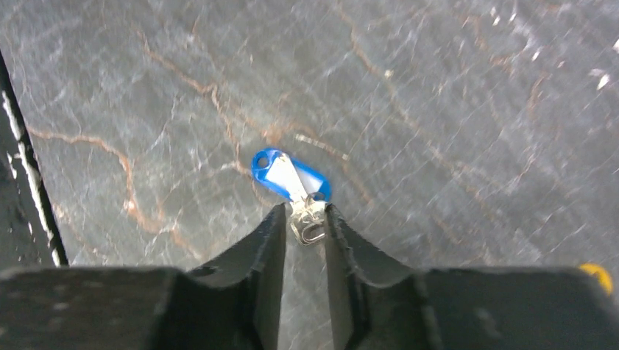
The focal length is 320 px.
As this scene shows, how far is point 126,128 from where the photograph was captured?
185 mm

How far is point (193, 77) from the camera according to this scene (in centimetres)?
18.8

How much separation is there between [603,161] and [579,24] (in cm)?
8.4

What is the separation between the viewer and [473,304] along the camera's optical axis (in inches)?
1.21

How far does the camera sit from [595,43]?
0.19 metres

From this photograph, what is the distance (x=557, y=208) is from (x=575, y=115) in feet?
0.18

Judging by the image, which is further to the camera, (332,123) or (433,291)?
(332,123)

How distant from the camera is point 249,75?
0.19 meters

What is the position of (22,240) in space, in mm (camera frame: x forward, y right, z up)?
(180, -164, -37)

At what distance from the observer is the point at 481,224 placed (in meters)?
0.18

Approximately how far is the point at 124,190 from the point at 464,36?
0.724 feet

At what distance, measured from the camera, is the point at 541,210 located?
18.2cm

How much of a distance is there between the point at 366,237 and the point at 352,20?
129 millimetres

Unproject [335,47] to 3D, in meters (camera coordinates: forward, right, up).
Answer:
(0.190, 0.015, 0.076)

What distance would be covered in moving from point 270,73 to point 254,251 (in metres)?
0.13

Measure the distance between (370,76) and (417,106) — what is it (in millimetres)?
33

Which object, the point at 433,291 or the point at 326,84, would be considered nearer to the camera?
the point at 433,291

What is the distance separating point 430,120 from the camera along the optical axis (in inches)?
7.33

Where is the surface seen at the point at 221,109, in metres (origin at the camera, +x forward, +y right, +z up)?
(0.186, -0.052, 0.039)

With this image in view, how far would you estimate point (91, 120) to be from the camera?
7.31 inches
